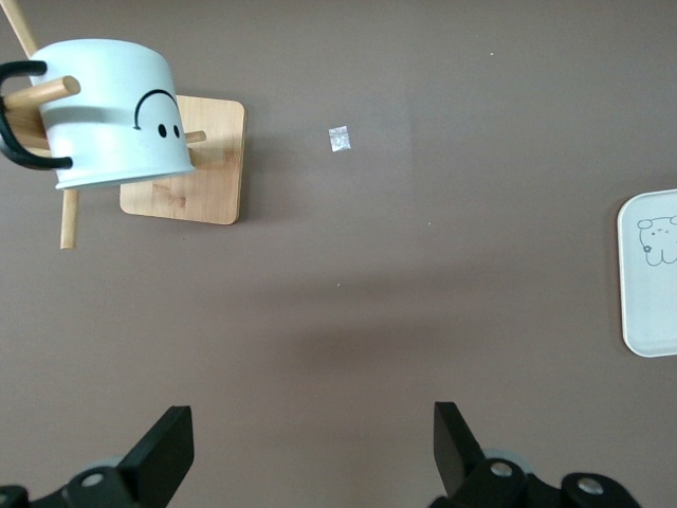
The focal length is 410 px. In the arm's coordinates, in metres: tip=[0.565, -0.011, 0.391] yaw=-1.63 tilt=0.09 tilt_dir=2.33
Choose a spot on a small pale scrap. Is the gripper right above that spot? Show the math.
Small pale scrap: pixel (339, 139)
Going straight down, the gripper lands at: (353, 258)
Error right in the image ~ -0.016 m
Error up in the image ~ 0.156 m
Image right, in the arm's axes = (cos(yaw), sin(yaw)) = (cos(-1.63), sin(-1.63)) = (-0.059, -0.998)
Image up, in the arm's axes = (-sin(yaw), cos(yaw)) = (0.998, -0.059)
Move = error right * image right + error up * image up = -0.016 * (-0.059, -0.998) + 0.156 * (0.998, -0.059) = (0.157, 0.007) m
New position = tip + move = (0.565, -0.011) + (0.157, 0.007) = (0.722, -0.004) m
Length of the move = sqrt(0.157**2 + 0.007**2) = 0.157 m
Lined up (within 0.02 m)? 0.157 >= 0.02, so no
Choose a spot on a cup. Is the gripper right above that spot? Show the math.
Cup: pixel (111, 111)
Going straight down, the gripper lands at: (353, 258)
Error right in the image ~ -0.144 m
Error up in the image ~ 0.142 m
Image right, in the arm's axes = (cos(yaw), sin(yaw)) = (cos(-1.63), sin(-1.63)) = (-0.059, -0.998)
Image up, in the arm's axes = (-sin(yaw), cos(yaw)) = (0.998, -0.059)
Move = error right * image right + error up * image up = -0.144 * (-0.059, -0.998) + 0.142 * (0.998, -0.059) = (0.150, 0.135) m
New position = tip + move = (0.565, -0.011) + (0.150, 0.135) = (0.715, 0.124) m
Length of the move = sqrt(0.150**2 + 0.135**2) = 0.202 m
Lined up (within 0.02 m)? 0.202 >= 0.02, so no
